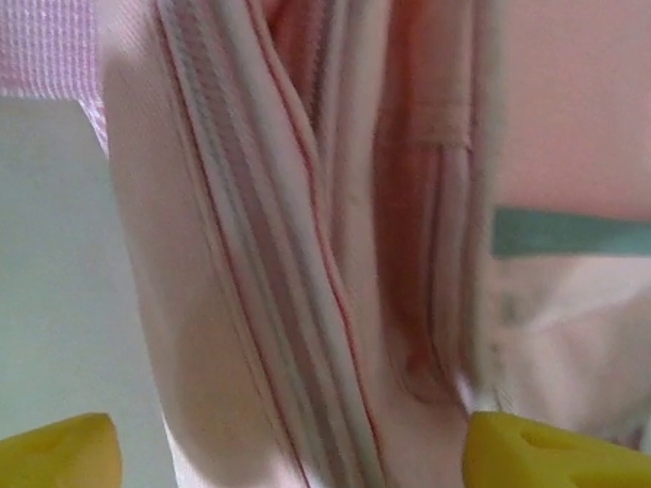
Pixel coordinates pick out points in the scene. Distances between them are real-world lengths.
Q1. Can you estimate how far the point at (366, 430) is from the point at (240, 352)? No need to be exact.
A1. 23 millimetres.

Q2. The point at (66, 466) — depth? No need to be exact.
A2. 73 millimetres.

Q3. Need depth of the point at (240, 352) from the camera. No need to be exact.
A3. 86 millimetres.

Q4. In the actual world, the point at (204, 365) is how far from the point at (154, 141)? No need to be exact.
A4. 36 millimetres.

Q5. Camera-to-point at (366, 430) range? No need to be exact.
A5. 88 millimetres.

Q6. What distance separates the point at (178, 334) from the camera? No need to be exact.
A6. 90 millimetres.

